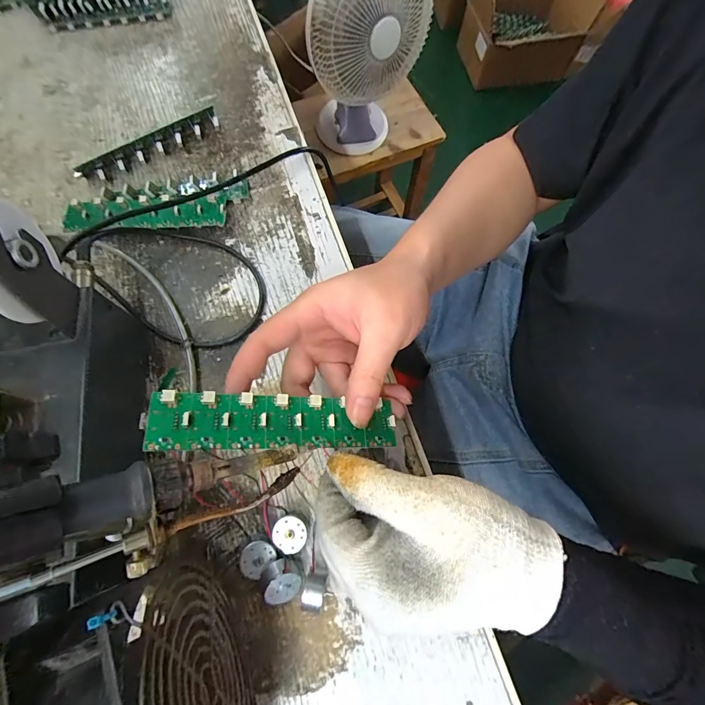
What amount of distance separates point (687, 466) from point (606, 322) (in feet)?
0.35

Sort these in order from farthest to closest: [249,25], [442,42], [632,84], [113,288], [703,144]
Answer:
[442,42] → [249,25] → [113,288] → [632,84] → [703,144]

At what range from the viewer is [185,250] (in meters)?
0.32

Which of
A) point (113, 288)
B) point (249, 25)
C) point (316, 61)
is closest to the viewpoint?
point (113, 288)

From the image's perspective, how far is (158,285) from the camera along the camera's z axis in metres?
0.31

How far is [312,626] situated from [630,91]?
41.7 cm

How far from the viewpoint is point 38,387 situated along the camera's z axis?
21.5 centimetres

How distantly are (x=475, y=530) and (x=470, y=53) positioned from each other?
1561 millimetres

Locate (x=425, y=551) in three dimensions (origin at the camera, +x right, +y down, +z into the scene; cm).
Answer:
(3.3, 9.1, 16.6)

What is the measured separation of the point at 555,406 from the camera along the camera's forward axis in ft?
1.17

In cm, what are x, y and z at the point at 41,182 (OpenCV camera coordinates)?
(-29.6, -16.1, 34.5)

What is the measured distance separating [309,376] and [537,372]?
0.852 feet

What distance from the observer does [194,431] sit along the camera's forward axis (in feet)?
0.63

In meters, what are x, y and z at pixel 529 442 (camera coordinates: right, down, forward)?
(0.173, 0.088, 0.354)

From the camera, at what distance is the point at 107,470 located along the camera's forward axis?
10.15 inches

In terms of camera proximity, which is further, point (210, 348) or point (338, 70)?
point (338, 70)

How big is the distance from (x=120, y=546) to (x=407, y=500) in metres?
0.12

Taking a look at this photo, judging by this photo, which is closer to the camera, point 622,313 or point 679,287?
point 679,287

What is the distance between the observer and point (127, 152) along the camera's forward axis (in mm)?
336

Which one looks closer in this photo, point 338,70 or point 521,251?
point 521,251

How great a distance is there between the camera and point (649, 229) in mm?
238

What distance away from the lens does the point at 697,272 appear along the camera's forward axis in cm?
20.6
